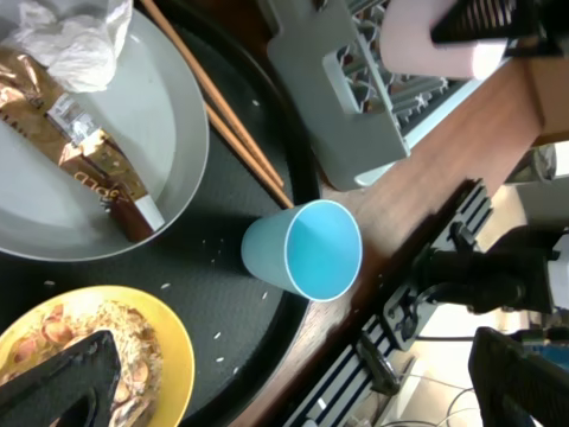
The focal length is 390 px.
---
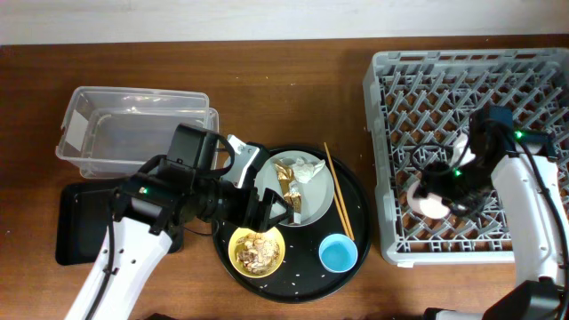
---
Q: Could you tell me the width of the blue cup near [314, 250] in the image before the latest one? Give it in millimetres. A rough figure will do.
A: 100 mm
